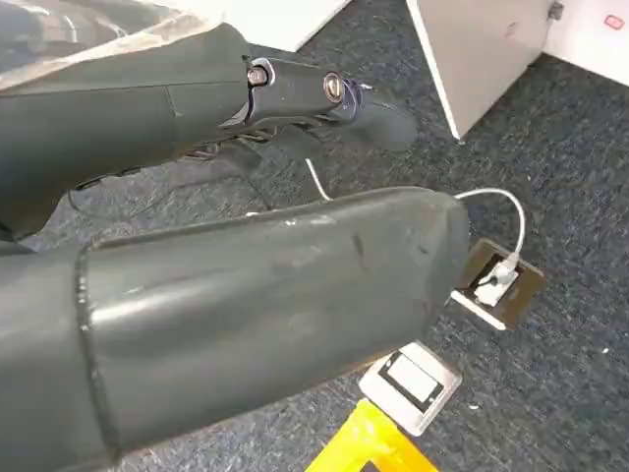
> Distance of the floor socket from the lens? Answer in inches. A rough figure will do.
26 inches.
